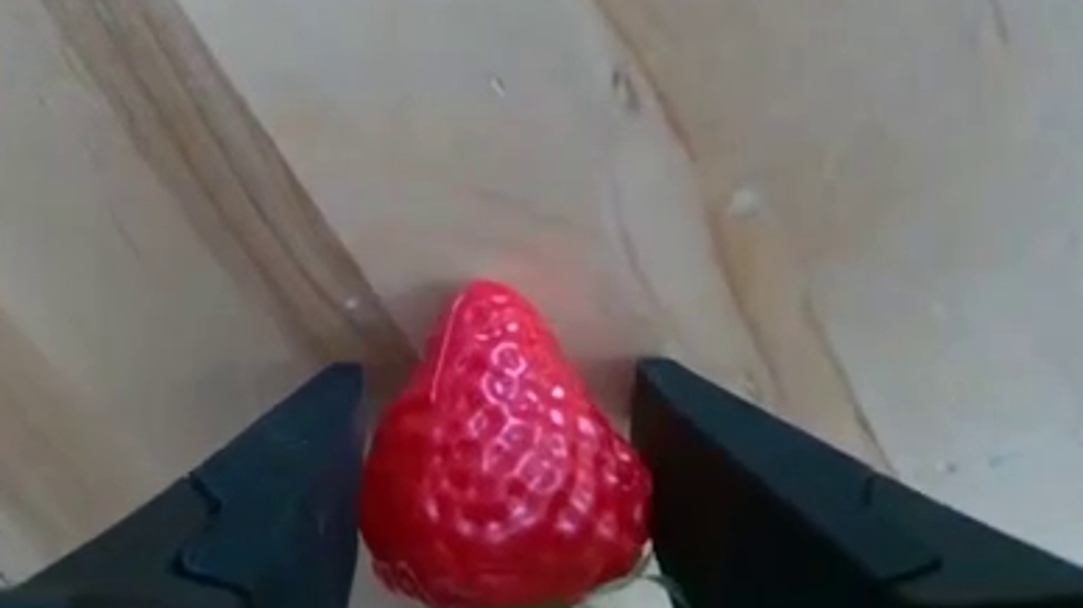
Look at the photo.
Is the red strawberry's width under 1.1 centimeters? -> no
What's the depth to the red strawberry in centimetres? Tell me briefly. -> Looks like 8.1 centimeters.
